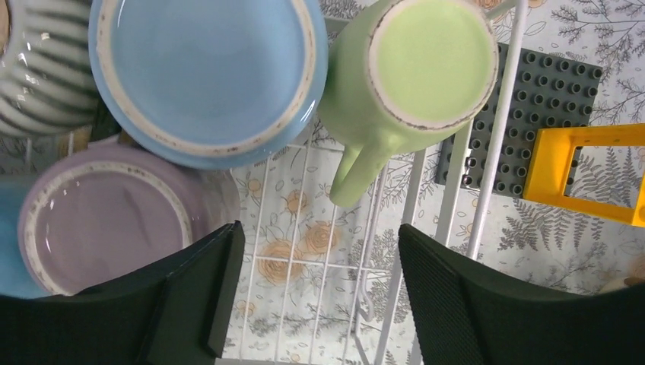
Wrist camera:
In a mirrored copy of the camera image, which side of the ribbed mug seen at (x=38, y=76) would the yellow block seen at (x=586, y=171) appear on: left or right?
Left.

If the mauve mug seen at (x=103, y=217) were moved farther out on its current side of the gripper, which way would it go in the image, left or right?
Left.

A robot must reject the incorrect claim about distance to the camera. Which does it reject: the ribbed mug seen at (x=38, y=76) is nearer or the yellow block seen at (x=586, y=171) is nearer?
The yellow block is nearer.

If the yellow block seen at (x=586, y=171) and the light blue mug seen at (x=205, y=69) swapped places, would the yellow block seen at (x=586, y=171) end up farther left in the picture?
Yes.

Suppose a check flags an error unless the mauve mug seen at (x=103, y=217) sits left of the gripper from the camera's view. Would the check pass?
Yes.

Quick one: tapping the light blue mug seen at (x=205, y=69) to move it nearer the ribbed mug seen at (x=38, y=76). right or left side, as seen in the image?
Right.

